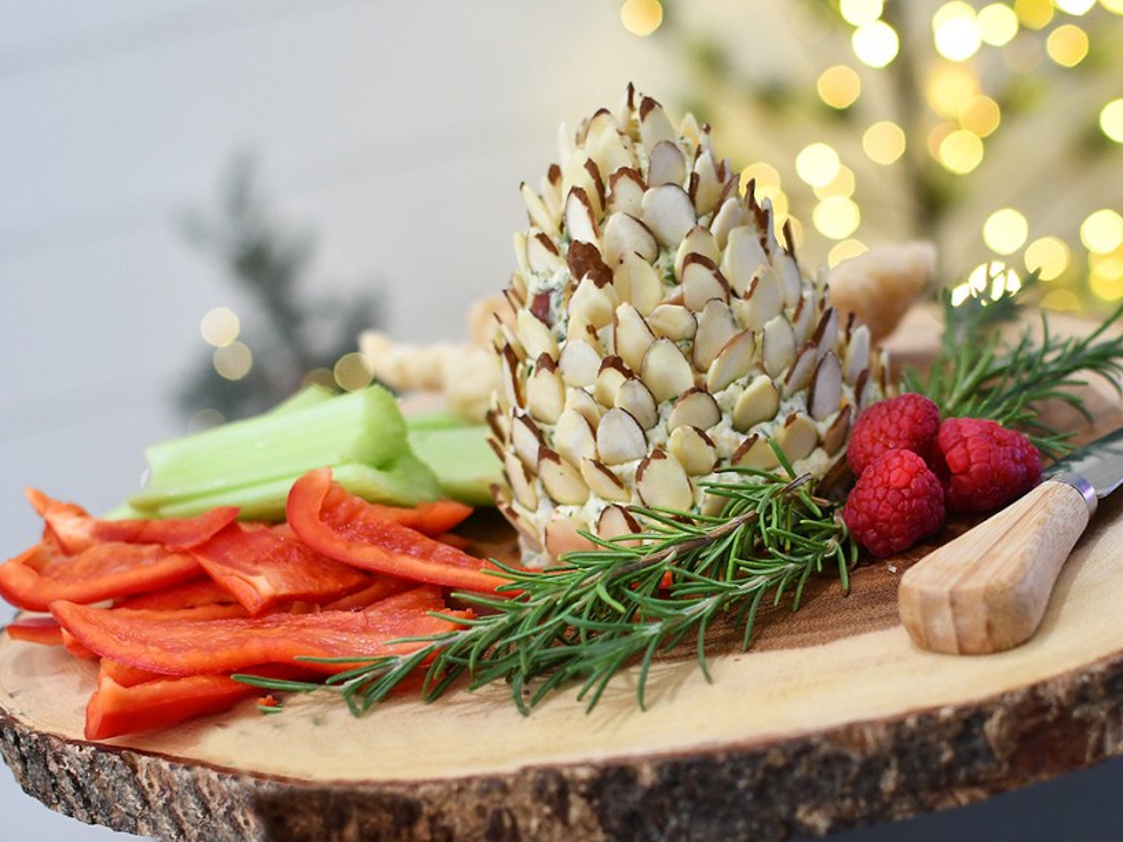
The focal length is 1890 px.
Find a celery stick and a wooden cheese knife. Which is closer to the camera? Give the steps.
Celery stick: at (350, 476), depth ≈ 51.6 cm
Wooden cheese knife: at (1016, 551), depth ≈ 41.2 cm
Depths: 41.2 < 51.6
Closer: wooden cheese knife
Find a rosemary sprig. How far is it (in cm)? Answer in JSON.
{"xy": [629, 599], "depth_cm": 43.8}
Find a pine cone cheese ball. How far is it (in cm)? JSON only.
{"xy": [657, 337], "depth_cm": 46.4}
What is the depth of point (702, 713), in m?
0.403
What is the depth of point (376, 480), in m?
0.520
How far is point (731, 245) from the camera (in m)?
0.470
